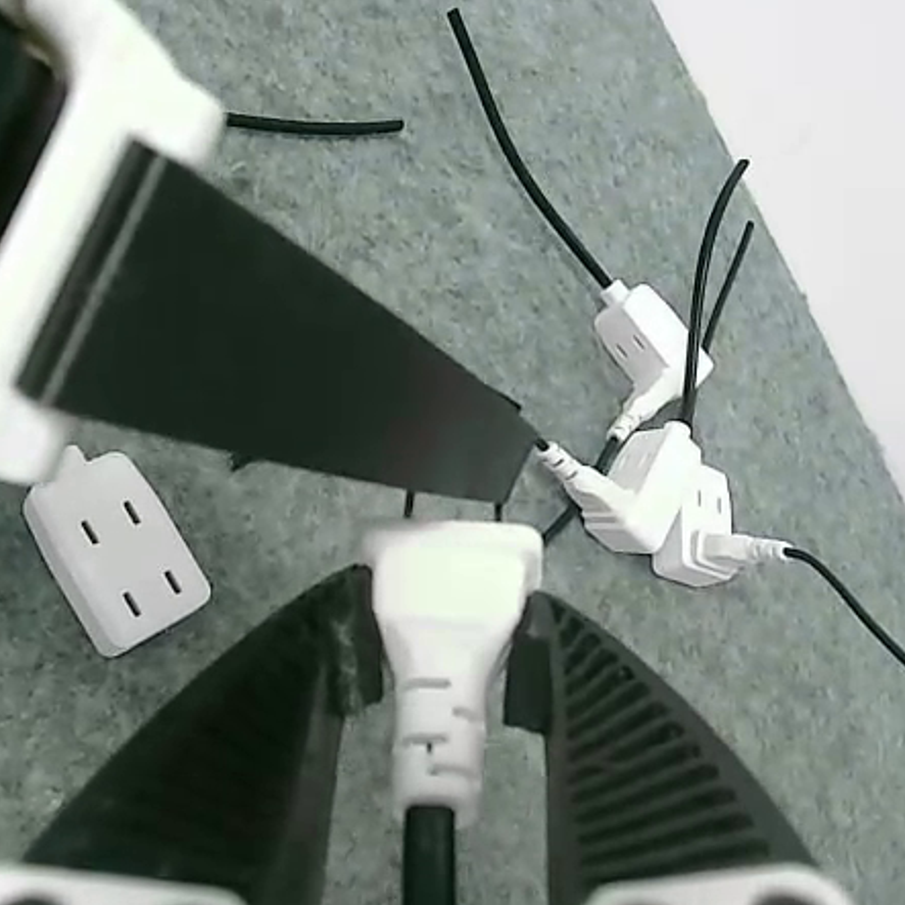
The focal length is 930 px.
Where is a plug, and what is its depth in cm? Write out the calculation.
Position in the image: (446, 575)
Edges: (453, 521), (453, 810)
Size in pixels = 810 - 521 = 289 px
Real size ≈ 4.0 cm
Depth = focal length × real size / size in pixels = 930 × 4.0 / 289 = 12.9 cm
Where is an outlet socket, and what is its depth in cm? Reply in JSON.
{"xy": [119, 552], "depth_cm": 26.1}
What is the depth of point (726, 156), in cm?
54.0
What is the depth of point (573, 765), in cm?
9.6
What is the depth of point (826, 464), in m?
0.485
